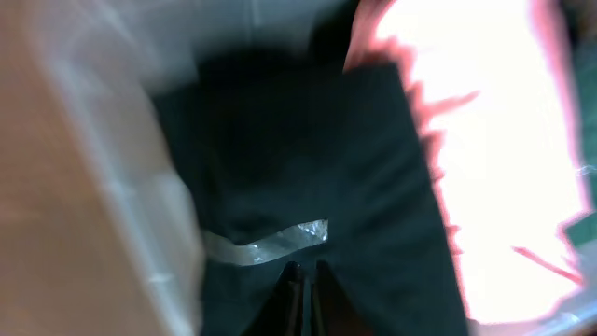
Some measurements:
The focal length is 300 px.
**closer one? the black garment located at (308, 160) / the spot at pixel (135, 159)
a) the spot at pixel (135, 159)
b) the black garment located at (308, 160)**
b

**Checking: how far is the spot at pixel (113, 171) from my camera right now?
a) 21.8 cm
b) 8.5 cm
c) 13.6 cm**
a

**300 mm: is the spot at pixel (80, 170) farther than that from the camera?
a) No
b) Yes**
a

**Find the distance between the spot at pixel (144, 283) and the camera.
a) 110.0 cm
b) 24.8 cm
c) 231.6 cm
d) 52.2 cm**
b

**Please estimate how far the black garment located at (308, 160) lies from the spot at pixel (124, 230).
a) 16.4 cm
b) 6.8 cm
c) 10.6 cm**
a

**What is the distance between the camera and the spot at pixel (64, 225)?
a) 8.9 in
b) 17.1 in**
a

